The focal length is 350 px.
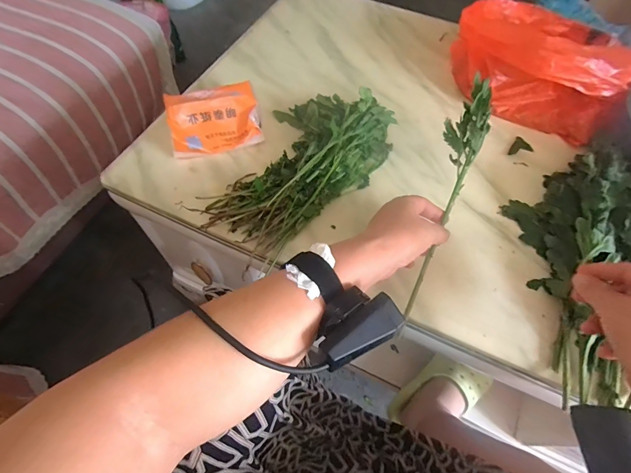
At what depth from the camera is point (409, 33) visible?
69.1 cm

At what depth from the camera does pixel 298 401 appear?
14.37 inches

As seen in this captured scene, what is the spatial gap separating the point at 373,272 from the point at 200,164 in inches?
12.43

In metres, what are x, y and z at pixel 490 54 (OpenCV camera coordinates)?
(0.285, -0.296, 0.562)

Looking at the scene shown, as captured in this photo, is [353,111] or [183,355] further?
[353,111]

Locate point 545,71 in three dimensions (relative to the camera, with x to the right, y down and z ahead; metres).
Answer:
(0.333, -0.239, 0.498)

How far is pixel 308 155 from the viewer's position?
17.94 inches

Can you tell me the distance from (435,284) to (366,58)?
1.467 ft

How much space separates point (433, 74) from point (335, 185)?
332 millimetres

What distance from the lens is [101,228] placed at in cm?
102.1

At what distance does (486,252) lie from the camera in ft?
1.463

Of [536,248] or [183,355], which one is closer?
[183,355]

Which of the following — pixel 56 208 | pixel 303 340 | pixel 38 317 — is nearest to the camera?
pixel 303 340

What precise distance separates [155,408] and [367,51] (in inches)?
26.02

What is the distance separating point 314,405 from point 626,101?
2.004ft

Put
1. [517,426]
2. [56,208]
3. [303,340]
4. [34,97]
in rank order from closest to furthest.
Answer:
[303,340] → [517,426] → [34,97] → [56,208]

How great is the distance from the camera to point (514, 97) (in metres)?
0.550

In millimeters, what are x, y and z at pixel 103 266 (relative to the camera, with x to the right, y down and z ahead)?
(-663, 93, 1082)

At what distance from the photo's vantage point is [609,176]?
0.449m

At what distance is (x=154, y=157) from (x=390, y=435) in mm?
512

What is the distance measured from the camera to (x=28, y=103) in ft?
2.592

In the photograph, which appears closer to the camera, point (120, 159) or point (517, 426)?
point (120, 159)

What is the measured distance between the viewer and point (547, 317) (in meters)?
0.404
